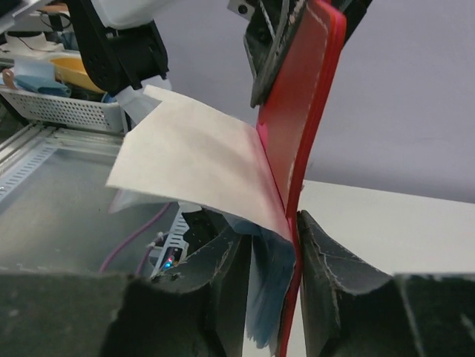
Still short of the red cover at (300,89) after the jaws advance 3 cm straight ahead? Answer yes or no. no
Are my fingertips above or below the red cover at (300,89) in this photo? below
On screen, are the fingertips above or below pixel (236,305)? above
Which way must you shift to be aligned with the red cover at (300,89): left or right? right
